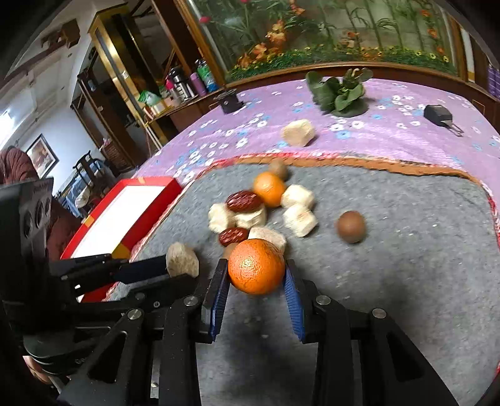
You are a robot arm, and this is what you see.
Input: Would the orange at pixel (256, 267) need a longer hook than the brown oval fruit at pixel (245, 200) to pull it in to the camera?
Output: no
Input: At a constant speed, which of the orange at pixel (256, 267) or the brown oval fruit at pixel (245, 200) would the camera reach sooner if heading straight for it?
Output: the orange
